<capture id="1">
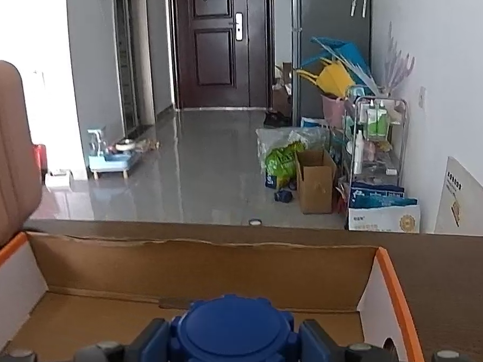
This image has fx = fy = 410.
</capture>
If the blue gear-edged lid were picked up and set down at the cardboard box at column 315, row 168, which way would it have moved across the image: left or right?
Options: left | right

right

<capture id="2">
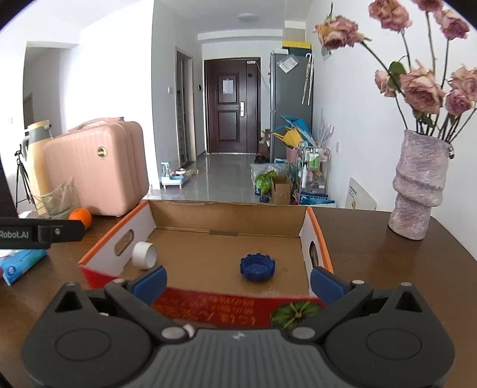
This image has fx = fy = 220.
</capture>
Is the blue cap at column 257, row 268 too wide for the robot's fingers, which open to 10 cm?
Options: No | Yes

No

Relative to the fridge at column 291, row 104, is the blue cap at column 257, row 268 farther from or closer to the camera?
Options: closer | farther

closer

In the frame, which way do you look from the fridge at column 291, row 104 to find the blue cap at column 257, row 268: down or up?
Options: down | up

down

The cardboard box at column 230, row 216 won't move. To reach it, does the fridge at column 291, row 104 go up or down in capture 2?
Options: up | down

down

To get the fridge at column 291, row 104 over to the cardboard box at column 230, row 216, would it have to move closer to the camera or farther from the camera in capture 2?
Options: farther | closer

closer

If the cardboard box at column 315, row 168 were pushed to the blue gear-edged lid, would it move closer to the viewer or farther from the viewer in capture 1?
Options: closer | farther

closer

